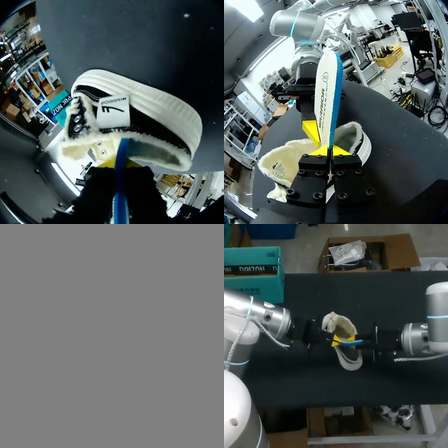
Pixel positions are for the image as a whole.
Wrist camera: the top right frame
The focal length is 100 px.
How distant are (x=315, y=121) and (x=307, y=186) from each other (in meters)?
0.101

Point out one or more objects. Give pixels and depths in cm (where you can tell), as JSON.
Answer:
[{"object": "insole", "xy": [326, 98], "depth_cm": 9.9}, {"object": "shoe", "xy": [288, 160]}]

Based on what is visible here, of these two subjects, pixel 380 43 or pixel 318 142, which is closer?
pixel 318 142

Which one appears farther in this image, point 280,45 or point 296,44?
point 280,45

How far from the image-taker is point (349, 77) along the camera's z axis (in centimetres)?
194.5

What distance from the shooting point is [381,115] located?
21.5 cm

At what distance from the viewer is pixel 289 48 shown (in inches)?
136.38

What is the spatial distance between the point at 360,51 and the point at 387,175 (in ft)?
6.494

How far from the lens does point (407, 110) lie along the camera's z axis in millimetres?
181

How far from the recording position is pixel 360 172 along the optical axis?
2.63 inches

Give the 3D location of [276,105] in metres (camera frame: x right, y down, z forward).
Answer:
(-2.358, -0.259, 3.411)

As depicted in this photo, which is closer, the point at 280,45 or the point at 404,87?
the point at 404,87

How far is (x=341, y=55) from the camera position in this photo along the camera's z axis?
114.6cm

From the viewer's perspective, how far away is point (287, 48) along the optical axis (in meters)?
3.414

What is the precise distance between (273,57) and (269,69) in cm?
64.3

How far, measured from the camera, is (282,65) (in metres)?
3.747

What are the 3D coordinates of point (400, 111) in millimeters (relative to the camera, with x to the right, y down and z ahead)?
(147, 0, 191)

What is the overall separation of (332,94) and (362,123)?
0.536 feet
